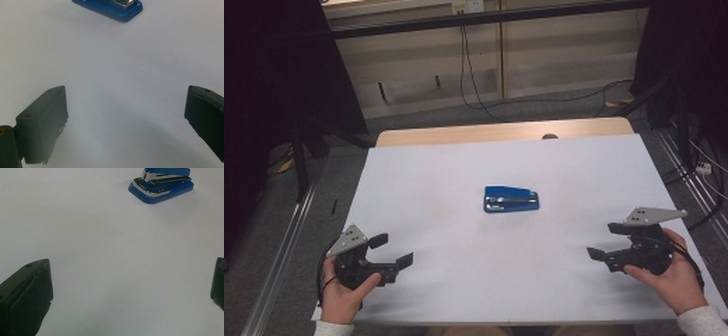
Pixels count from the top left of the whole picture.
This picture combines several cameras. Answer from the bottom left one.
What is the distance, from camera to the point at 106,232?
0.236 metres

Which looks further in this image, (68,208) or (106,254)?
(68,208)

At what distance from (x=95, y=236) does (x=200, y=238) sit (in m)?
0.148

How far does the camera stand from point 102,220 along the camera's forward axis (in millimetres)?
251

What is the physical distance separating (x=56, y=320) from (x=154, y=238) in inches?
6.10

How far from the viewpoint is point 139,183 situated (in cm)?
30.6

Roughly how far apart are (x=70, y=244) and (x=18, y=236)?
0.188ft

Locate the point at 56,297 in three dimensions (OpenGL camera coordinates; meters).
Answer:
(-0.050, -0.041, -0.165)

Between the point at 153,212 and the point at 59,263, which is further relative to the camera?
the point at 153,212

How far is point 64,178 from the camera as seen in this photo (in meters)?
0.310

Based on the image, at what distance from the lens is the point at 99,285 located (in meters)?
0.181

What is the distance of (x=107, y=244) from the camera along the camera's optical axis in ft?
0.727

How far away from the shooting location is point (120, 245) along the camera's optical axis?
0.736 ft

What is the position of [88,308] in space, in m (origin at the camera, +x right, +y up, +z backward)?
(-0.020, -0.050, -0.163)

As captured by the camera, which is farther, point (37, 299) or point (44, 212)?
point (44, 212)

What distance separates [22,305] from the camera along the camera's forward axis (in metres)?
0.068

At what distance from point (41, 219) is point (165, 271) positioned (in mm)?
161
